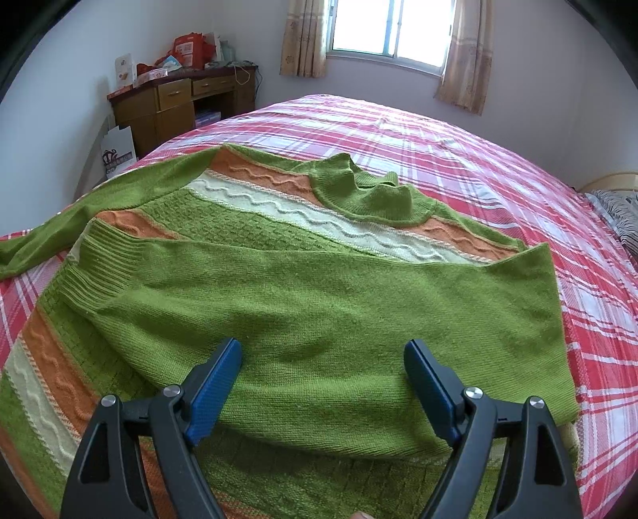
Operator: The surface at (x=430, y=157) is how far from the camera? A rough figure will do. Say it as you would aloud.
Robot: Three hundred seventy-four millimetres
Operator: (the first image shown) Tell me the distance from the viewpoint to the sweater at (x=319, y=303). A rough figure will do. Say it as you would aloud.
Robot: One hundred thirty-two millimetres
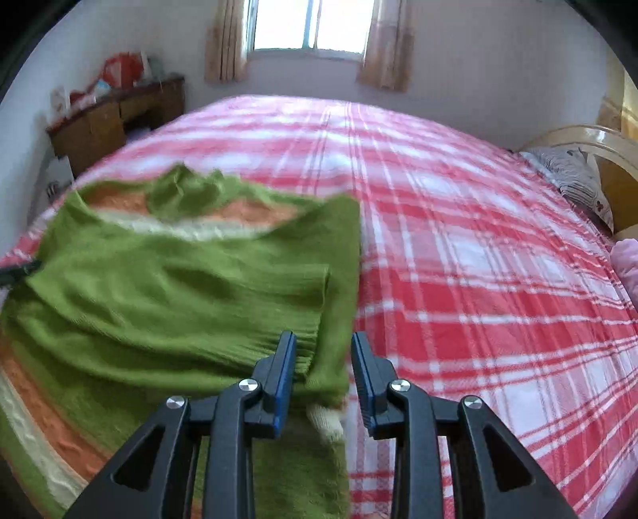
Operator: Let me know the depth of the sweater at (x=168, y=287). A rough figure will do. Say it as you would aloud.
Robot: One hundred forty-six millimetres
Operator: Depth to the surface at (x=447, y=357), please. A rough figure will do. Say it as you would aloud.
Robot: One hundred forty-four millimetres
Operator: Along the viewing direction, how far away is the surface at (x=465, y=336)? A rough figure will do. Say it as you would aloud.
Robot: One hundred fifty-six millimetres
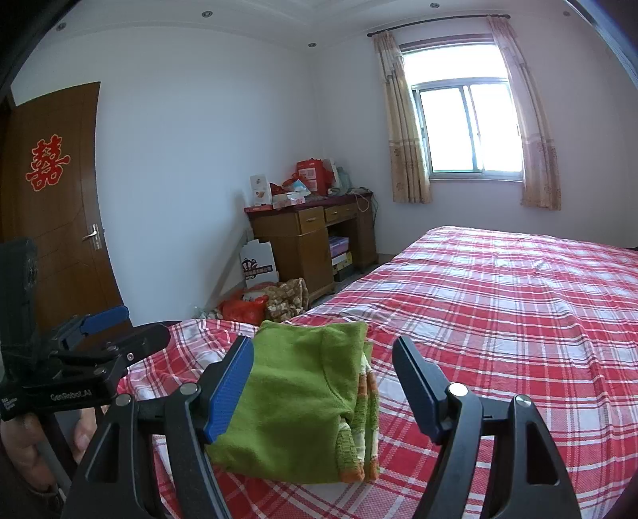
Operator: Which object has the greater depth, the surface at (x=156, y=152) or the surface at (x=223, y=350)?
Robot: The surface at (x=156, y=152)
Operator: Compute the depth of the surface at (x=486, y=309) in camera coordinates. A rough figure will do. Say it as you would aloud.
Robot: Four hundred forty-nine millimetres
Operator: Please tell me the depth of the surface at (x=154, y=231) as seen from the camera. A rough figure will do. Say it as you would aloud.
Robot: One thousand three hundred fifty-four millimetres
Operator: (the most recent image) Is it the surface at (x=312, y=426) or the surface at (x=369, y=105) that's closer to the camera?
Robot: The surface at (x=312, y=426)
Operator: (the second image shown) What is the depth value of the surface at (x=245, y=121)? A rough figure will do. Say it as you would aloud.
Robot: Five hundred twenty-five millimetres
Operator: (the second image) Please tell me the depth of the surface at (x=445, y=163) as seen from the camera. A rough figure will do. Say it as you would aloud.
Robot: Four hundred thirty-seven millimetres
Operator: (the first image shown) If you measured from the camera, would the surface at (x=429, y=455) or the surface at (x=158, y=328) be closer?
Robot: The surface at (x=429, y=455)
